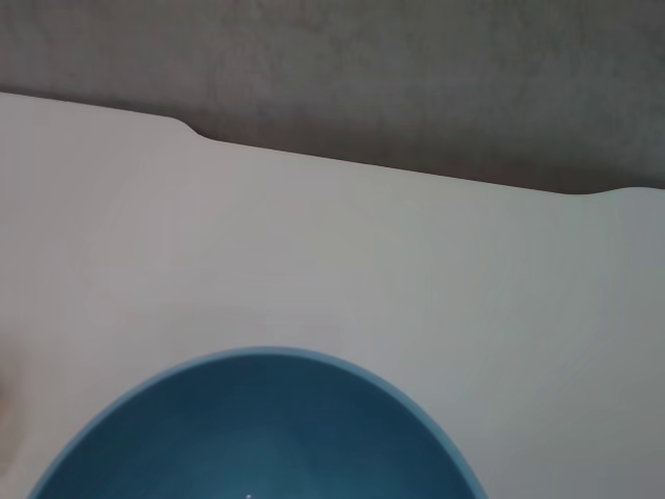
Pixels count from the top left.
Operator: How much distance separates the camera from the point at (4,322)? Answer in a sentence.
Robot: The point at (4,322) appears at a camera distance of 16 in.
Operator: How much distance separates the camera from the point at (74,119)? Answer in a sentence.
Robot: The point at (74,119) appears at a camera distance of 24 in.
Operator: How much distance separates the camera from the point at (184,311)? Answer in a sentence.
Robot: The point at (184,311) appears at a camera distance of 16 in.
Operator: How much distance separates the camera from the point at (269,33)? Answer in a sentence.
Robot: The point at (269,33) appears at a camera distance of 20 in.
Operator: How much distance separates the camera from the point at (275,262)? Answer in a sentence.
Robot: The point at (275,262) appears at a camera distance of 17 in.
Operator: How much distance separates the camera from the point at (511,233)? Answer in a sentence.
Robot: The point at (511,233) appears at a camera distance of 18 in.
